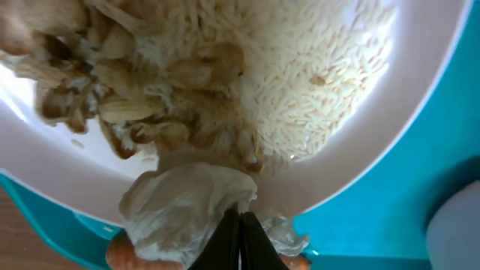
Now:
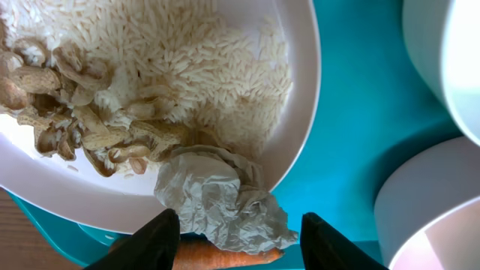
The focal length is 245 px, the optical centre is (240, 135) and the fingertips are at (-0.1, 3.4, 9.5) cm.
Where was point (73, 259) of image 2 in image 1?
[60, 250]
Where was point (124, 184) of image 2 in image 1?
[139, 170]
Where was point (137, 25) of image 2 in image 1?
out of view
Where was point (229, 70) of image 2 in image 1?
[311, 37]
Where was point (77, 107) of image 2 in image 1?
[103, 61]
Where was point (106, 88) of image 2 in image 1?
[150, 38]
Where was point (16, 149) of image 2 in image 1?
[8, 109]
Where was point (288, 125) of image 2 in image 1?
[365, 118]
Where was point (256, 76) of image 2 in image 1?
[342, 51]
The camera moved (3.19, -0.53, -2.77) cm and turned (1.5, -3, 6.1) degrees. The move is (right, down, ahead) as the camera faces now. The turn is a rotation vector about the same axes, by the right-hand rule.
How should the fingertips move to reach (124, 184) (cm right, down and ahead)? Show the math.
Same point in image 1: (139, 170)
Lens distortion: small
Without the rotation = (139, 170) rotated by (-1.5, 3, -6.1) degrees = (158, 186)
Shift in x = 158 − 124 = 34 px
Pixels from centre = 158 − 240 = -82 px
Depth = (focal length × move right − pixels from centre × move ahead) / shift = (245 × 3.19 − (-82) × (-2.77)) / 34 = (781.55 − 227.14) / 34 = 554.41 / 34 = 16.3 cm
Right of the camera = (x − centre x) × depth / focal length = (124 − 240) × 16.3 / 245 = -7.7 cm
Down from the camera = (y − centre y) × depth / focal length = (184 − 135) × 16.3 / 245 = 3.3 cm
Offset = (right, down, depth) − fingertips = (-7.7, 3.3, 16.3) − (-0.1, 3.4, 9.5) = (-7.6, -0.1, 6.8) cm
Between the fingers? no
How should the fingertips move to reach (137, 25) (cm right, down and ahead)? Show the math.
Same point in image 1: out of view, so can't triangulate
Estimated depth ≈ 10.1 cm
Right of the camera = (x − centre x) × depth / focal length = (137 − 240) × 10.1 / 245 = -4.2 cm
Down from the camera = (y − centre y) × depth / focal length = (25 − 135) × 10.1 / 245 = -4.5 cm
Offset = (right, down, depth) − fingertips = (-4.2, -4.5, 10.1) − (-0.1, 3.4, 9.5) = (-4.1, -7.9, 0.6) cm
Between the fingers? no
